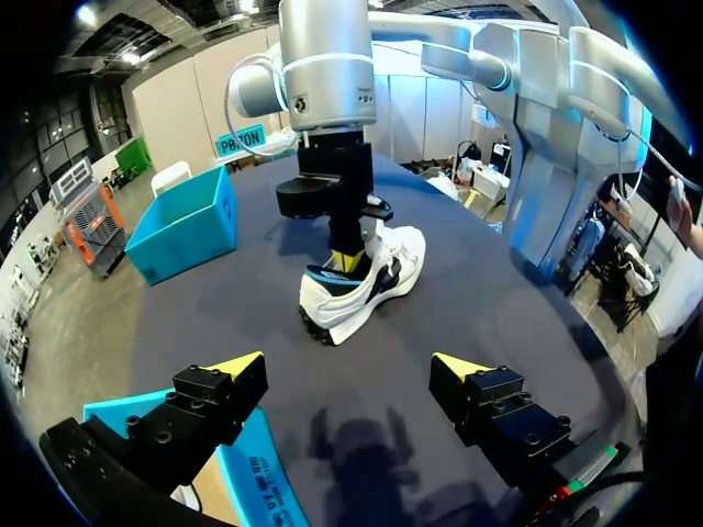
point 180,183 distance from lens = 647 millimeters
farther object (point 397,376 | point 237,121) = Point 237,121
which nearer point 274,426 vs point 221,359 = Point 274,426
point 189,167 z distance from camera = 1918 millimeters
